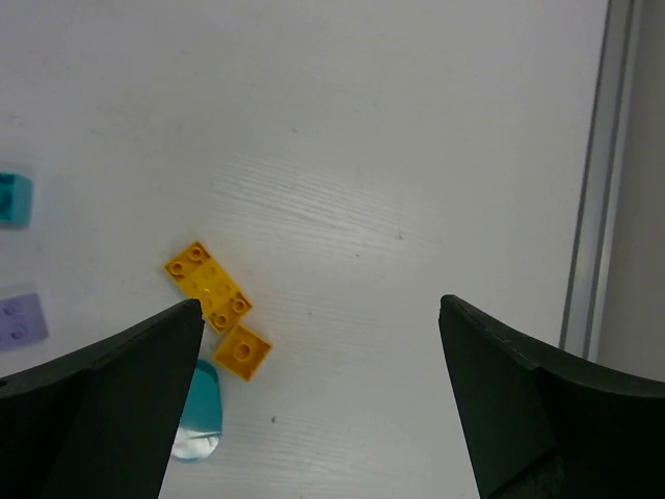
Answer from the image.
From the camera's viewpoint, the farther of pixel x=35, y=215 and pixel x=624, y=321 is pixel x=624, y=321.
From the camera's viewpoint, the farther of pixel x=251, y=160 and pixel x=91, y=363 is pixel x=251, y=160.
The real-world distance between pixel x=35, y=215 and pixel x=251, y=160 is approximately 15.5 centimetres.
